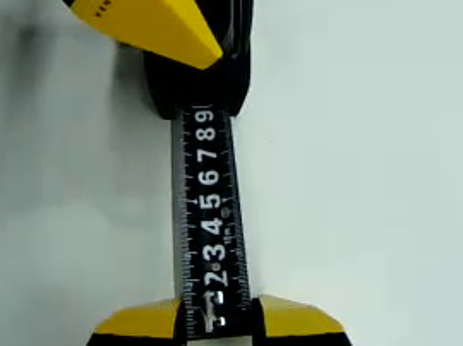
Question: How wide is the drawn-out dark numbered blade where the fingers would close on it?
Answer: 2.2 cm

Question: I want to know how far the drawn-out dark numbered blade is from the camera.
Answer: 11.2 cm

